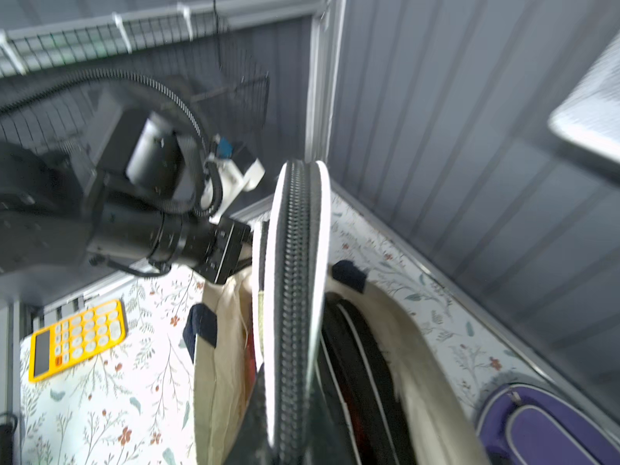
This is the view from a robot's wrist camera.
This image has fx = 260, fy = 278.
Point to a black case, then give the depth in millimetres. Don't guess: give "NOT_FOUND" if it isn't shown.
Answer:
(357,354), 290 millimeters
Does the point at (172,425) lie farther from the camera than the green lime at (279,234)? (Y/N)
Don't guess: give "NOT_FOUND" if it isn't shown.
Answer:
NOT_FOUND
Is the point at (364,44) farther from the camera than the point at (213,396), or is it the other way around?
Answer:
point at (364,44)
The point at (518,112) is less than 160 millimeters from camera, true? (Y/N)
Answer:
N
